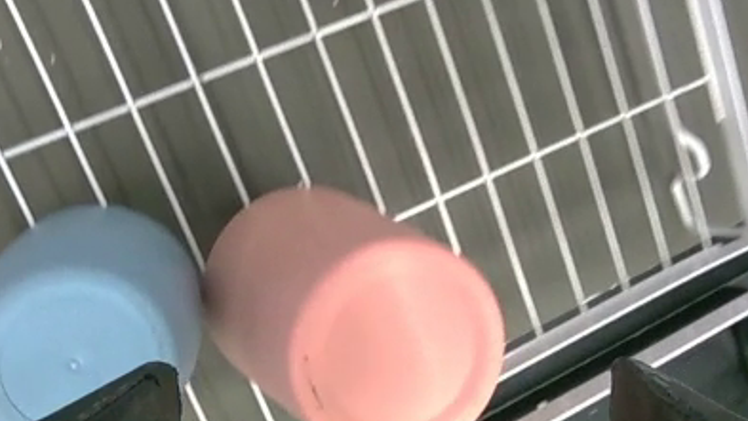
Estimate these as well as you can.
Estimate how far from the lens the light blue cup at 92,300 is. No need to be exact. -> roughly 8 inches
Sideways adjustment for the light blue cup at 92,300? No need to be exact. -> left 3 inches
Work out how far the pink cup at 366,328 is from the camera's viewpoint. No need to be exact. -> roughly 8 inches
